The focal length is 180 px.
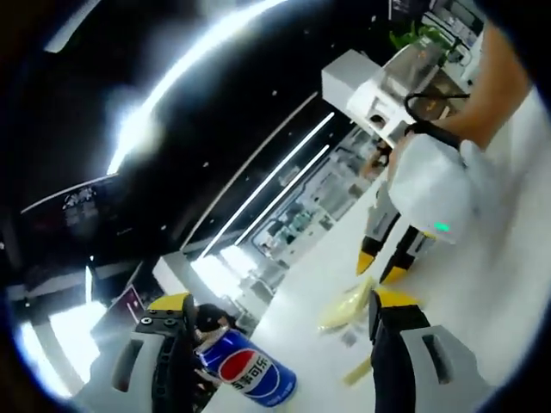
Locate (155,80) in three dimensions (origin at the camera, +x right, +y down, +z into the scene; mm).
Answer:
(-1212, -1261, 1132)

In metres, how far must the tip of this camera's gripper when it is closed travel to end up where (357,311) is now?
0.142

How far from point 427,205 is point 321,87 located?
4274 mm

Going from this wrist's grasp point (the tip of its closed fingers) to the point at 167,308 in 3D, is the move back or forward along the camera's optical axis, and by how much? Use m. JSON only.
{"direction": "back", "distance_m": 0.046}

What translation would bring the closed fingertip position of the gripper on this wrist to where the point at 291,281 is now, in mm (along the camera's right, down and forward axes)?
(52, 244, 578)

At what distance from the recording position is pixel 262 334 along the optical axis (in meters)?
0.396

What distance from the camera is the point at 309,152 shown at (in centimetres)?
506.6

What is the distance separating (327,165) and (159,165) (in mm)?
4123

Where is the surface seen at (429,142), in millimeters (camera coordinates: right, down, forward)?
(99, -44, 84)

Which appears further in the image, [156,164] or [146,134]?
[156,164]

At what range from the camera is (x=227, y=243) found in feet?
17.092

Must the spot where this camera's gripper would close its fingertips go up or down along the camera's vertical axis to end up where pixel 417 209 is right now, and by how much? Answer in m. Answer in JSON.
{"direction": "up", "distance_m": 0.050}

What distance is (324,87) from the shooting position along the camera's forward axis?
3.101 m

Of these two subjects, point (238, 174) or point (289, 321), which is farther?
point (238, 174)

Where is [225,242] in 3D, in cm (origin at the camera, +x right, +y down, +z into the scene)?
(-158.0, 97.4, 520.6)

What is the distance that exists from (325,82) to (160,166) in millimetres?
3291

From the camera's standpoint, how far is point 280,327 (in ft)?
1.172

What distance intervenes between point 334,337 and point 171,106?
2.365m

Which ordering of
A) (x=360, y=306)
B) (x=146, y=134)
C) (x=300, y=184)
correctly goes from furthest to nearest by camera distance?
(x=300, y=184) > (x=146, y=134) > (x=360, y=306)

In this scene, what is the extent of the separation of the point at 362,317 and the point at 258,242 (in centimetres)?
528.0

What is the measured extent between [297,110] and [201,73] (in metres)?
2.383

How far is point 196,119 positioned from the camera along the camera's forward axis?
2027mm

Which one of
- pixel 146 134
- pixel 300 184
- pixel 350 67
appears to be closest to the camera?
pixel 146 134

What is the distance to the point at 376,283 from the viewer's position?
21.9 cm

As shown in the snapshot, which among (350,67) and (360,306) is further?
(350,67)

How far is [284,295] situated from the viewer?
589mm

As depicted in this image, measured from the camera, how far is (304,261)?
865 millimetres
